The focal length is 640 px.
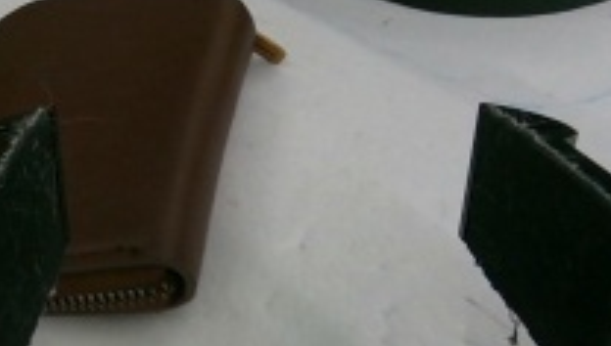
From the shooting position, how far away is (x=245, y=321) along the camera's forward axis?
6.13 inches

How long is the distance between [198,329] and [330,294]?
0.111 ft

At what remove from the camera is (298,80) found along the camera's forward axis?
0.215 meters

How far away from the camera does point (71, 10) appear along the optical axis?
0.193m

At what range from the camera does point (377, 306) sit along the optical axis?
0.158 meters

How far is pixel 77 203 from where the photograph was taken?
0.468 feet

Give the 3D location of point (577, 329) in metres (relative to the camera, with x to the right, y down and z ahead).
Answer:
(0.035, 0.021, 0.089)

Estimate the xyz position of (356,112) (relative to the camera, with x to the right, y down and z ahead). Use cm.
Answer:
(1.5, -1.9, 20.3)

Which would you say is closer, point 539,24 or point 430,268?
point 430,268

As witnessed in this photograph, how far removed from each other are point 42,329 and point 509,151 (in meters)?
0.118

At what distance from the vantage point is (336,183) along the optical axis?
18.5 cm

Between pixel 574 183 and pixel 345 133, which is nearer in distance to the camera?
pixel 574 183

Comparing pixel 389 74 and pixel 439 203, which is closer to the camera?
pixel 439 203

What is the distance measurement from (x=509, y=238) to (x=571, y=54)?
0.136 m

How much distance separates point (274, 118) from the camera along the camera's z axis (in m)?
0.203

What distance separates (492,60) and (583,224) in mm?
141

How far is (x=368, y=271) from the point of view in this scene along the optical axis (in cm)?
16.5
